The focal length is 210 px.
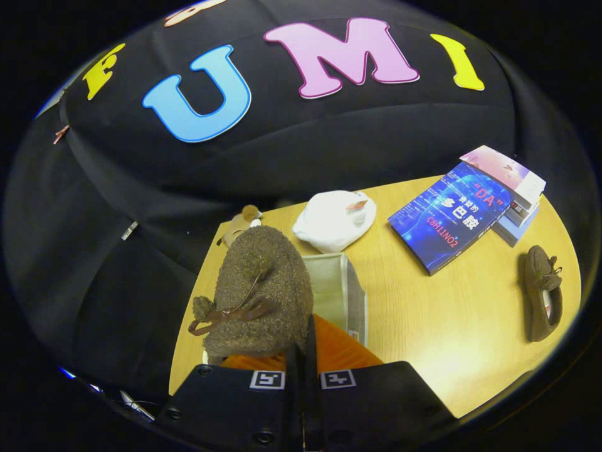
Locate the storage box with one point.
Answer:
(338, 289)

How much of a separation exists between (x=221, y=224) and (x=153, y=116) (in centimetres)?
58.6

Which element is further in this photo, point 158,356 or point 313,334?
point 158,356

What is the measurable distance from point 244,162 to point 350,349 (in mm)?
661

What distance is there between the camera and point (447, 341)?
0.23 metres

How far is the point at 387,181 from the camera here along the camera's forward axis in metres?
0.65

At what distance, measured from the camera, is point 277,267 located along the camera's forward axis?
13.4 centimetres

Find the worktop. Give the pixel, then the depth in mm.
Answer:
[448, 326], 250 mm

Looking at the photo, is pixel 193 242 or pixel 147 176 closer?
pixel 147 176

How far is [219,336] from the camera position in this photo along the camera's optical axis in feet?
0.30

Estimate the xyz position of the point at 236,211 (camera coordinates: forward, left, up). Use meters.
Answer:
(0.814, 0.266, 0.071)

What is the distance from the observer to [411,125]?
49.2cm

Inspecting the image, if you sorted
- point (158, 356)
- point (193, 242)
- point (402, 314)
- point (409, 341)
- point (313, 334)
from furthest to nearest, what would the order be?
point (193, 242), point (158, 356), point (402, 314), point (409, 341), point (313, 334)

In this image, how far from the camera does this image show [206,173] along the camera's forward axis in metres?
0.66

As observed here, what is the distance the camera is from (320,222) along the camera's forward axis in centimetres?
41.9

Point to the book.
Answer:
[451,216]

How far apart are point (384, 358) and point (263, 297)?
0.30 meters

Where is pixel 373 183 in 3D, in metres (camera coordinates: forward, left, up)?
(0.662, -0.247, 0.168)

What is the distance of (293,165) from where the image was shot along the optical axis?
0.63 metres

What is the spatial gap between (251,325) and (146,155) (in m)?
0.83
